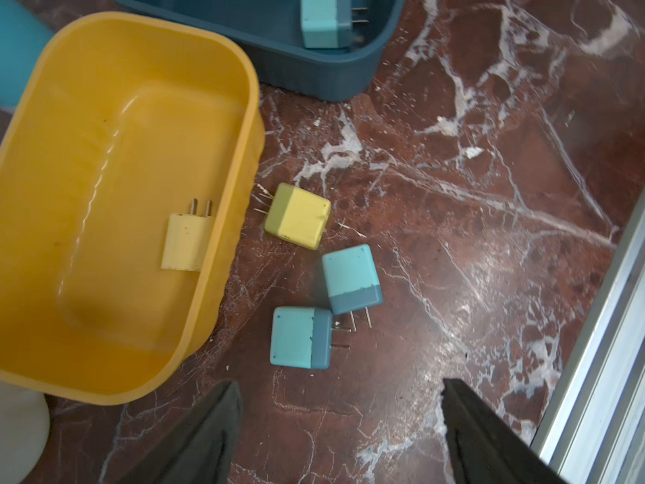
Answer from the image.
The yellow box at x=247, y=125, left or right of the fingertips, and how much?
Left 64 millimetres
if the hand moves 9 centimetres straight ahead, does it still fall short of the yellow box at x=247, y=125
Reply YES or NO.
YES
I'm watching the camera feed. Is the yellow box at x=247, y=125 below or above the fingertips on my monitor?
Above
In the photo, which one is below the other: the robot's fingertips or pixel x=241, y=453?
Pixel x=241, y=453
